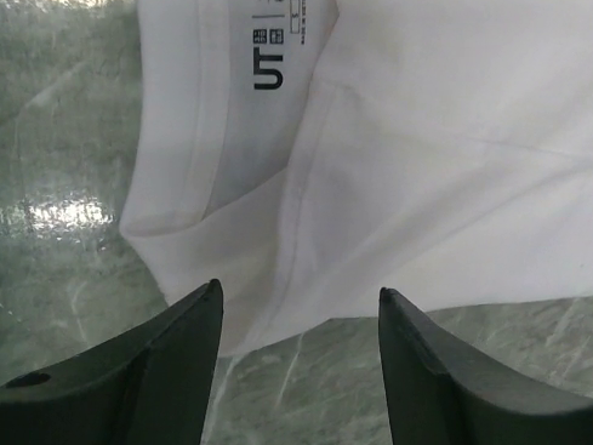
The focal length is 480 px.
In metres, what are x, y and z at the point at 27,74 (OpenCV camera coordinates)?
(-0.088, -0.048, 0.160)

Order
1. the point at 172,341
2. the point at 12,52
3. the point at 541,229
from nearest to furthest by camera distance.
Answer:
1. the point at 172,341
2. the point at 12,52
3. the point at 541,229

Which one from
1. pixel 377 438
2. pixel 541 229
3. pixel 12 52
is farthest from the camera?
pixel 377 438

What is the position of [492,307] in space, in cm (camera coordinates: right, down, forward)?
(10.6, 4.6, 24.9)

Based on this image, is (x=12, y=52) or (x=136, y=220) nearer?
(x=12, y=52)

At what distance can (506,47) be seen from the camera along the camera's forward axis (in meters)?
0.195

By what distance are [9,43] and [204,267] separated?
0.101m

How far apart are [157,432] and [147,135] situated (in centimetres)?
11.3

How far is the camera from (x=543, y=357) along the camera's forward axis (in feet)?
0.897

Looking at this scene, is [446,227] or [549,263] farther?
[549,263]

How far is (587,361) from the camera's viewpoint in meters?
0.285

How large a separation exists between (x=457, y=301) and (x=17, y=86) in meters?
0.208

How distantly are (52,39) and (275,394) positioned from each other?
176 mm

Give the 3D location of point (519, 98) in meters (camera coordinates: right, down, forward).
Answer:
(0.098, -0.054, 0.206)

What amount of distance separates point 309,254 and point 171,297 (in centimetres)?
6.0

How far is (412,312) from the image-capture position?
0.115 m

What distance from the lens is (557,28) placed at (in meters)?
0.199

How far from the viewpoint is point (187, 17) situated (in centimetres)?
16.4

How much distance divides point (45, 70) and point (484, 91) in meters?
0.167

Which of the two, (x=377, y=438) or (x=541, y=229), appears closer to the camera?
(x=541, y=229)

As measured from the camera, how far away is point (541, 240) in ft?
0.780

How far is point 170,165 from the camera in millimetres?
178

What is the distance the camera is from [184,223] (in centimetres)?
18.6
